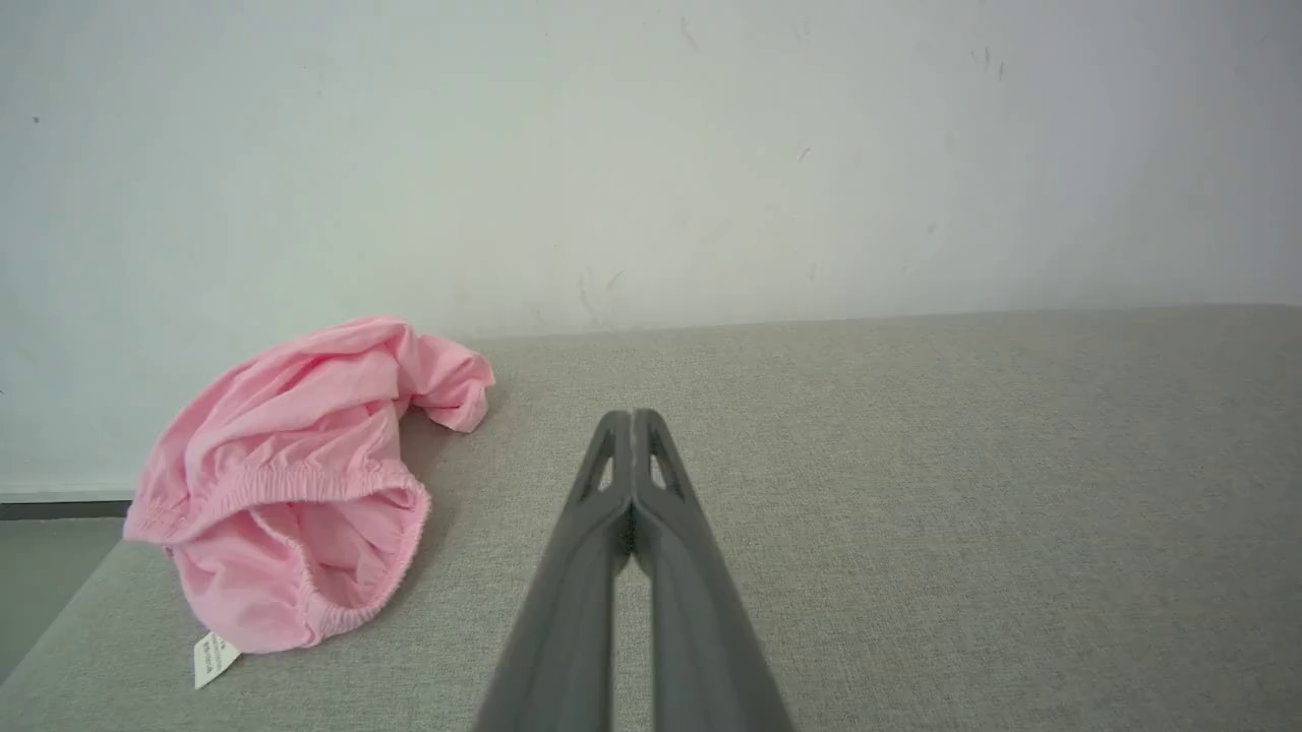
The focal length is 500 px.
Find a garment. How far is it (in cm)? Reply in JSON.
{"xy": [295, 488], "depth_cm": 23.2}
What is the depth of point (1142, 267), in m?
0.589
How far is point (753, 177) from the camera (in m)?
0.513
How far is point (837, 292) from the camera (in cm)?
59.7
